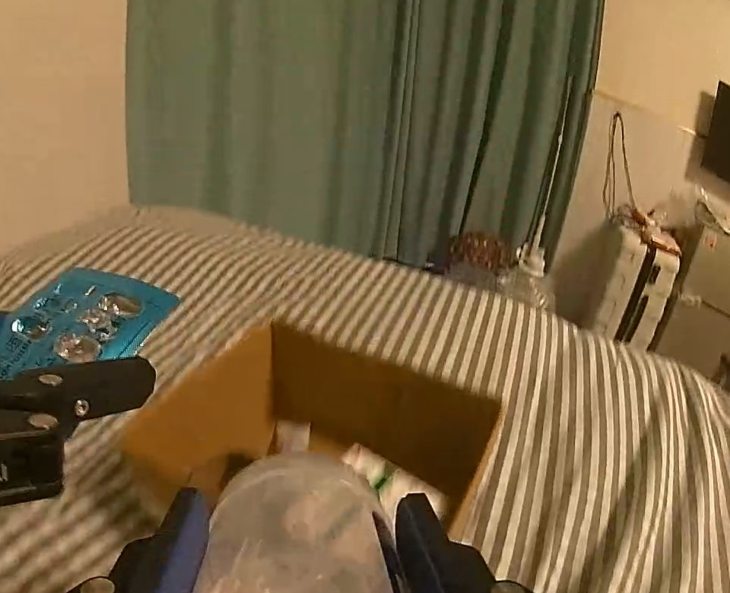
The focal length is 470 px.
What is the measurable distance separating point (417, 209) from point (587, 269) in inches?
35.80

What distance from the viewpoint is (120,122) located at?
0.791 m

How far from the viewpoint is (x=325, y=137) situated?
1.688 meters

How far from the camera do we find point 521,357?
55.9 centimetres

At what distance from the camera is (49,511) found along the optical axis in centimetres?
27.1

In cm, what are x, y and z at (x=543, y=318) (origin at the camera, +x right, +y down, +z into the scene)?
(25.4, 2.4, 63.5)

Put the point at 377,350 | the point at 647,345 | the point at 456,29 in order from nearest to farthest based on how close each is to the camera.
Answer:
the point at 377,350
the point at 647,345
the point at 456,29

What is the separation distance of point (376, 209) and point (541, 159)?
0.882 m

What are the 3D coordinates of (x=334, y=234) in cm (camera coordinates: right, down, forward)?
(-12.6, -26.5, 198.9)

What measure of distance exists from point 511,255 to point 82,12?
2072mm

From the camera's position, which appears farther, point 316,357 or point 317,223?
point 317,223

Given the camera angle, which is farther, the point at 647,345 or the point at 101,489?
the point at 647,345

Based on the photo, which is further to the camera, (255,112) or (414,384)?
(255,112)

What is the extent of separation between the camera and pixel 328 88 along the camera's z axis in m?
1.603

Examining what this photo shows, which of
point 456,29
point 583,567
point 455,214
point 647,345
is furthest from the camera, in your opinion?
point 455,214

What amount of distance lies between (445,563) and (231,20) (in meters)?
1.275

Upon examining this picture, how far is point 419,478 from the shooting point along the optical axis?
40.3cm

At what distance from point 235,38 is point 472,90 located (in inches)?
53.79

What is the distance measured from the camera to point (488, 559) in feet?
1.046

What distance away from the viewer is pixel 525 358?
21.94 inches

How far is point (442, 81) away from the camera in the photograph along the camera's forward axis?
6.920ft

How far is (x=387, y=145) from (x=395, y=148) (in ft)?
0.170

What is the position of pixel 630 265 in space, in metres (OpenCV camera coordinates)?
(1.025, -0.159, 1.612)
